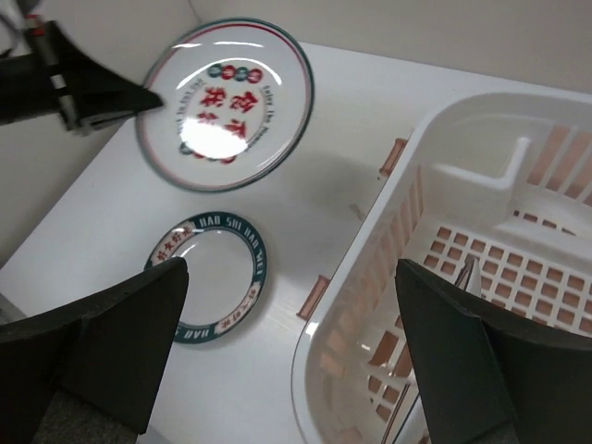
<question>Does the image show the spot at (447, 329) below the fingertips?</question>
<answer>Yes.</answer>
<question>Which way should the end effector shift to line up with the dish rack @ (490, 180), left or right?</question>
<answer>Right.</answer>
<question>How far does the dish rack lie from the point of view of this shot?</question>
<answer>Around 15 inches.</answer>
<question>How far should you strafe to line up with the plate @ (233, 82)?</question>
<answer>3 inches to the left.</answer>
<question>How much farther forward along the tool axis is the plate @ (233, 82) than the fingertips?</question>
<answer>Around 11 inches.</answer>
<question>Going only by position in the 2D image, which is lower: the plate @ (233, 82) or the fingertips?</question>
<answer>The fingertips.</answer>
